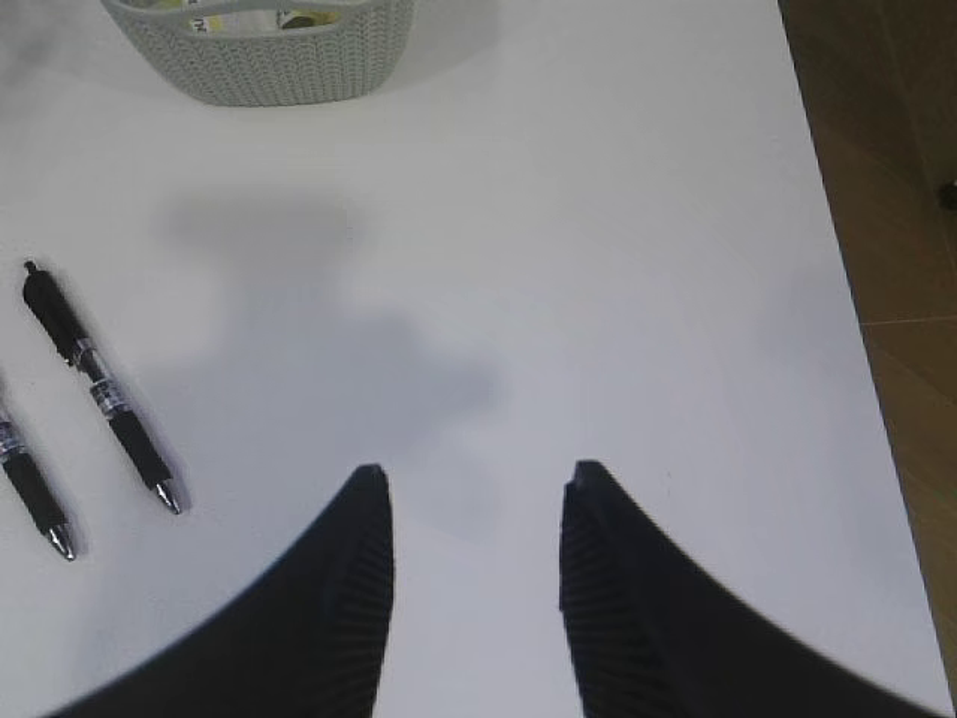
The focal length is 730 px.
Q1. What is the depth gap between the gripper fingertips and the basket seen at (x=323, y=63), along the approach direction only, in centimetres?
A1. 28.9 cm ahead.

Q2. how far do the fingers have to go forward to get to the black pen seen at (x=45, y=298)
(in centimetres)
A2. The black pen seen at (x=45, y=298) is 23.8 cm ahead.

Q3. Gripper needs to go left or right to reach the black pen seen at (x=45, y=298)?
A3. Easy: left.

Q4. What direction, left or right, puts the gripper in line with the basket seen at (x=323, y=63)?
A4. For the basket seen at (x=323, y=63), it's left.

Q5. Measure how far the basket seen at (x=323, y=63) sits above or below the gripper's centerline in the wrist view. (in centimetres)
A5. 4.3 cm up in the tool frame.

